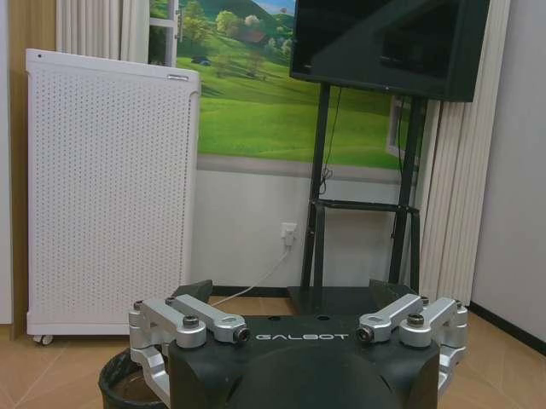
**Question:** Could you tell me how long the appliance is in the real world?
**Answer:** around 98.5 cm

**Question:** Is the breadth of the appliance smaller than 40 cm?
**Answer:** no

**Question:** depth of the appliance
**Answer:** around 118.6 cm

